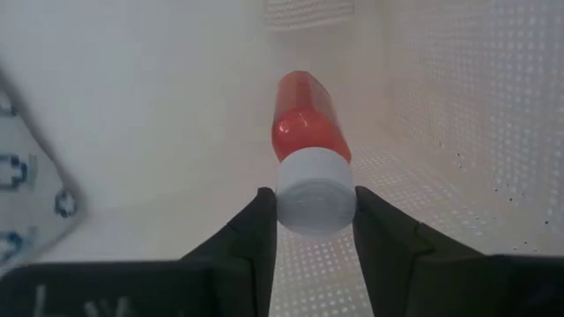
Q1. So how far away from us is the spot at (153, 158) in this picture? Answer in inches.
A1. Approx. 8.4 inches

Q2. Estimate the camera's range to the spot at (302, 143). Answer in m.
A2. Approx. 0.104 meters

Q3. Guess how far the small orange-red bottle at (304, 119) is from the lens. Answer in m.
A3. Approx. 0.103 meters

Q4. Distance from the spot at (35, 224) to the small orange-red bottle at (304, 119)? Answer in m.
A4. Approx. 0.195 meters

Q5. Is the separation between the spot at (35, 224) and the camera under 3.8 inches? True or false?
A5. False

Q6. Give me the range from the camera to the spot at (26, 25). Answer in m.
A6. Approx. 0.178 meters

